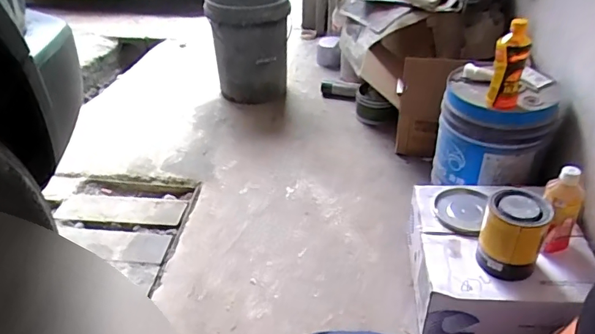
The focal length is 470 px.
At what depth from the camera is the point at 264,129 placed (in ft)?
5.675

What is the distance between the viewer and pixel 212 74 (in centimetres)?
197.9

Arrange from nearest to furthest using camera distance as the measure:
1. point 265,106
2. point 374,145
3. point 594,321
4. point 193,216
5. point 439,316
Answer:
point 594,321 → point 439,316 → point 193,216 → point 374,145 → point 265,106

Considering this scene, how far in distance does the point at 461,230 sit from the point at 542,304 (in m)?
0.215

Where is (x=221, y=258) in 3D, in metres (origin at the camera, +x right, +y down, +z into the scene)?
(-0.190, 0.230, 1.176)

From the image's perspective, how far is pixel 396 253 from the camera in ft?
3.879

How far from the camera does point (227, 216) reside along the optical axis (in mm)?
1316

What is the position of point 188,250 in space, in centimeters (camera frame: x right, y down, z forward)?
(-28.8, 22.0, 123.4)

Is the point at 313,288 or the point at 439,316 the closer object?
the point at 439,316

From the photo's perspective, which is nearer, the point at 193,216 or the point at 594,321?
the point at 594,321

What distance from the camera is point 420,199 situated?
3.624ft

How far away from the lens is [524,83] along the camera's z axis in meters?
1.162

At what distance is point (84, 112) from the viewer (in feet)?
7.146

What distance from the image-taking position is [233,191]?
141.7 centimetres

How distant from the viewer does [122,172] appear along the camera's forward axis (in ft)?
5.019

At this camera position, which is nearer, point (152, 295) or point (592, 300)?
point (592, 300)

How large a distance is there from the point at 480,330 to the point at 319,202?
582mm

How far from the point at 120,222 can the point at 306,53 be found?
1.398 meters

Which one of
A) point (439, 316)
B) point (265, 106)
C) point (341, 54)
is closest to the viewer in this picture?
point (439, 316)

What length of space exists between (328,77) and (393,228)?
3.418 ft

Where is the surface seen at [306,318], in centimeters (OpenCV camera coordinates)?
(2.0, 33.8, 104.4)

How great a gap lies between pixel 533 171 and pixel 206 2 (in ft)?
4.121

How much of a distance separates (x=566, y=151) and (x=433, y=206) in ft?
1.191
